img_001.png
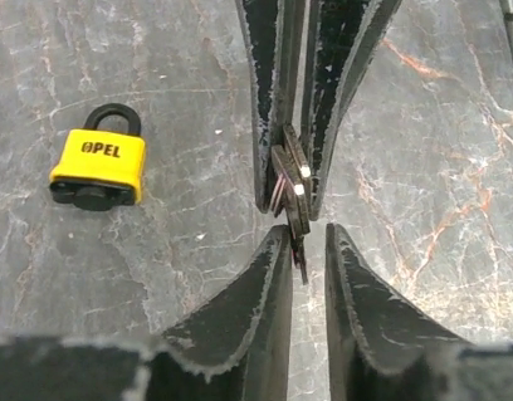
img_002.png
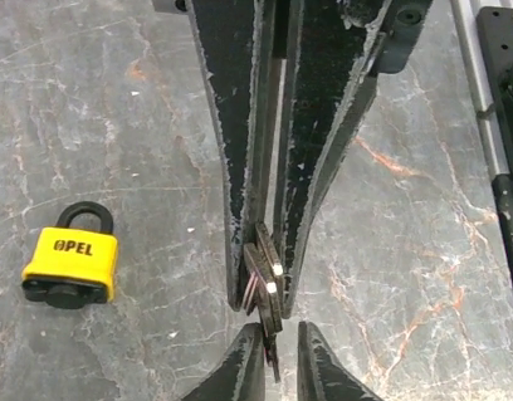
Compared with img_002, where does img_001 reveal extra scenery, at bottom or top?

bottom

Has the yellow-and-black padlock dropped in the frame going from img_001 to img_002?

yes

